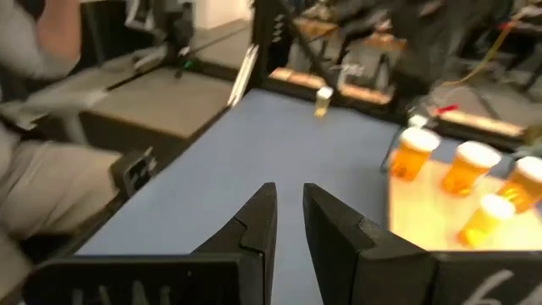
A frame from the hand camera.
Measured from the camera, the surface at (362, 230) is 0.07 metres away.
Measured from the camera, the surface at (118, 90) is 2.40 metres away.
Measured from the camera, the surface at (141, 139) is 1.90 metres away.
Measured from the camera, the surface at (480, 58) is 3.72 metres away.
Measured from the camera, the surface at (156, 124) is 2.04 metres away.
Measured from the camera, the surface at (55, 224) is 0.51 metres away.
